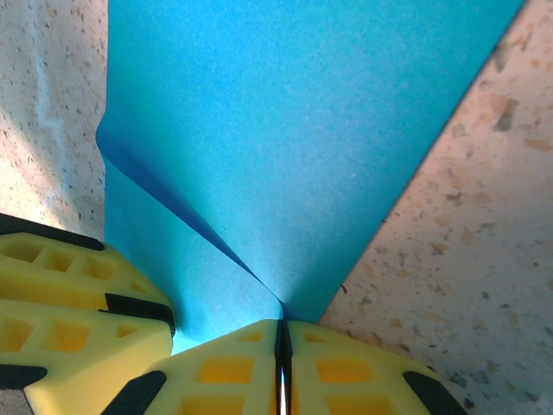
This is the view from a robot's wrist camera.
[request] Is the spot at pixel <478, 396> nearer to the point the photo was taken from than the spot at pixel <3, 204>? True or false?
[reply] true
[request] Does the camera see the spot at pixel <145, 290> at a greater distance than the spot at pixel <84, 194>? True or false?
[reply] false
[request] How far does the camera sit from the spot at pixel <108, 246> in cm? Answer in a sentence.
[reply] The spot at pixel <108, 246> has a depth from the camera of 12.9cm.
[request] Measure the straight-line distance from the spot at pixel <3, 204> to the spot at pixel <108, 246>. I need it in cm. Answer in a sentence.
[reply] The distance separating the spot at pixel <3, 204> and the spot at pixel <108, 246> is roughly 15.7cm.
